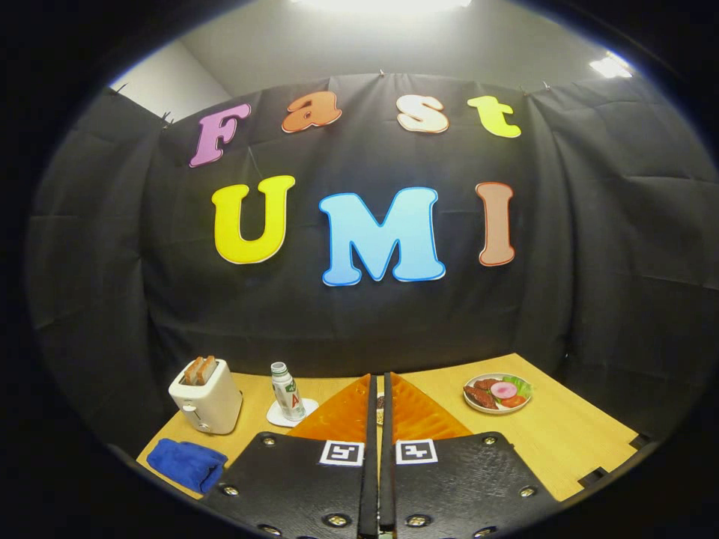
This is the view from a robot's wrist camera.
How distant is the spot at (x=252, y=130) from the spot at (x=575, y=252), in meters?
1.377 meters.

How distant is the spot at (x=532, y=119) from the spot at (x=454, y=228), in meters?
0.855 meters.

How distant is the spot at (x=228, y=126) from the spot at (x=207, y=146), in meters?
0.128 meters.

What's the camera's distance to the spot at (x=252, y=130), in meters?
0.739 meters.

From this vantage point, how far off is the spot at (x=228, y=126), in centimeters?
74.4 centimeters.

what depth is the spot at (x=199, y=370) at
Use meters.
0.469 meters.

